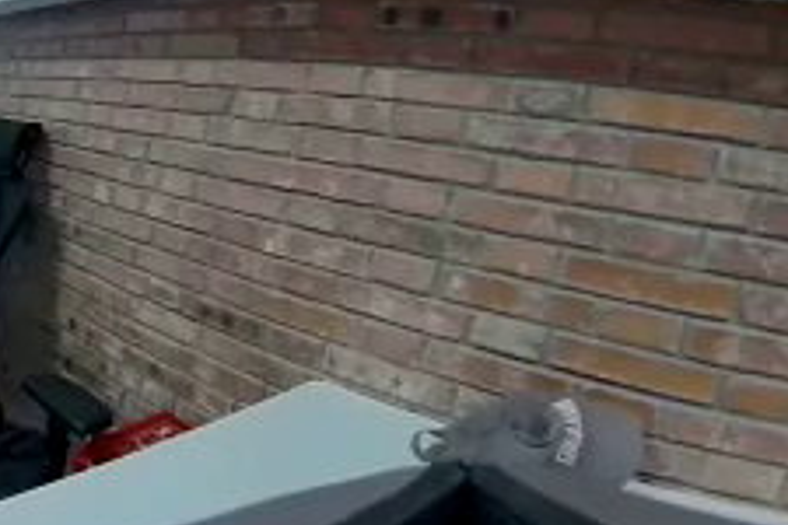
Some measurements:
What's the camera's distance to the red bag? Its depth is about 93 centimeters.
